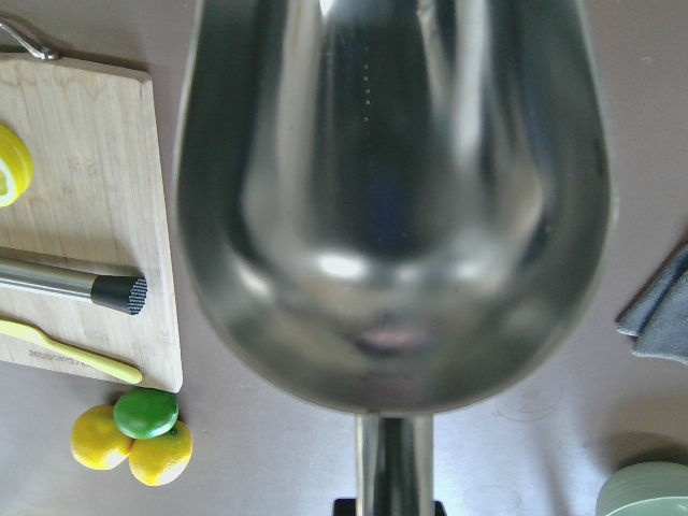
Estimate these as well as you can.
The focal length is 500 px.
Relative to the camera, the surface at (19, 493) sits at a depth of 0.753 m.
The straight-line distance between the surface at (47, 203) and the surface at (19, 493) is 0.606 m.
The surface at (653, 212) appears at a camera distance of 0.349 m.
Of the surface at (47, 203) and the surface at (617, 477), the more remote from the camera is the surface at (617, 477).
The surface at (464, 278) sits 0.151 m from the camera.
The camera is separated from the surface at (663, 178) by 0.334 m.
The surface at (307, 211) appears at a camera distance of 0.153 m.
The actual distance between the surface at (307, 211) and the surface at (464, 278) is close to 0.052 m.
